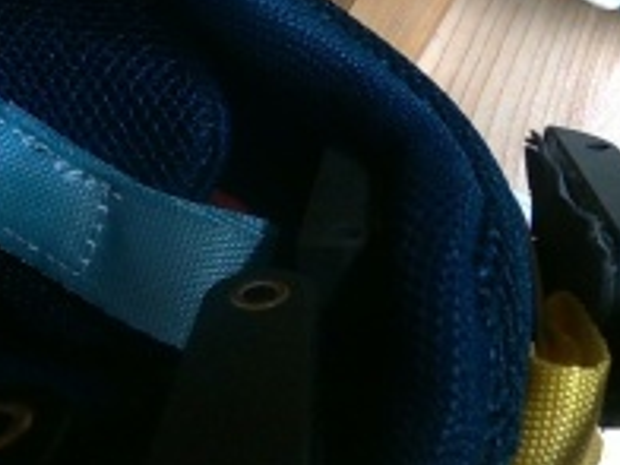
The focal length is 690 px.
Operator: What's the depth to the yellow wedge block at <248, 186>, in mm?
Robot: not in view
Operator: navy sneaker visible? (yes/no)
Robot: yes
